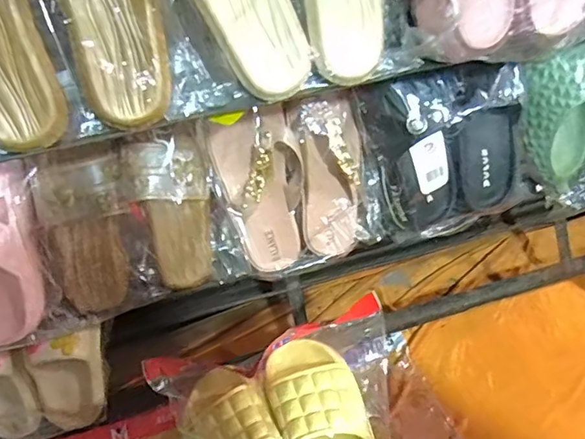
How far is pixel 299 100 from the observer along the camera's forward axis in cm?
57.4

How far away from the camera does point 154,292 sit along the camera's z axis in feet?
2.024

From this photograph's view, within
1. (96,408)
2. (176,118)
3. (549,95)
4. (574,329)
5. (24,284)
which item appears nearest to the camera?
(176,118)

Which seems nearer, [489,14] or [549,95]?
[489,14]

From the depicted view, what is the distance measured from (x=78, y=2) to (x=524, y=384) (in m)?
0.872

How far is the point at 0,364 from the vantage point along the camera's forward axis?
0.659 m

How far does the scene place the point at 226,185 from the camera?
1.959ft

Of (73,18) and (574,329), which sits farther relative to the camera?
(574,329)

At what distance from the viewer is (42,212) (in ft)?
1.817

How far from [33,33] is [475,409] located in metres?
0.819

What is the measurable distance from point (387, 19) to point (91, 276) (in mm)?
427

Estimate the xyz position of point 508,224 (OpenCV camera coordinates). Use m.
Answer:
(0.466, 0.010, 1.102)

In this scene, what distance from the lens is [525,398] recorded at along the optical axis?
86.7cm

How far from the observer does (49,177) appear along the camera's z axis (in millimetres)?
542

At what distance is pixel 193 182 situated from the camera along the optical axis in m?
0.572

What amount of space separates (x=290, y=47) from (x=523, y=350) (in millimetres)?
735

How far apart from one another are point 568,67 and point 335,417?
488 mm

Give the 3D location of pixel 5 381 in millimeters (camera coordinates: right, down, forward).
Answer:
(-381, 215, 678)

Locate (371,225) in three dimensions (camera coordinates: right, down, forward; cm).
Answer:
(9.8, 0.7, 63.3)

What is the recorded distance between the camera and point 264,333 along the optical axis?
999 millimetres

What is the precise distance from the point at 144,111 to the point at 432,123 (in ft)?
0.995

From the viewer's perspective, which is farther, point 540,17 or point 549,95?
point 549,95

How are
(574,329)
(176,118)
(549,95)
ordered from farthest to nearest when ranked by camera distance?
(574,329)
(549,95)
(176,118)
